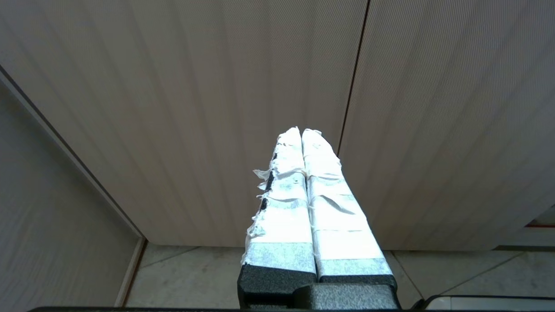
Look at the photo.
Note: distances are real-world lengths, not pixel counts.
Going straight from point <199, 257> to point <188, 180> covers 13.2 inches.
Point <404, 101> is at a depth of 14.4 inches.
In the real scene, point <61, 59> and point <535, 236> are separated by 38.4 inches, point to point.
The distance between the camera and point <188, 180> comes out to 20.1 inches.
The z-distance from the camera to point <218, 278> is 28.6 inches.
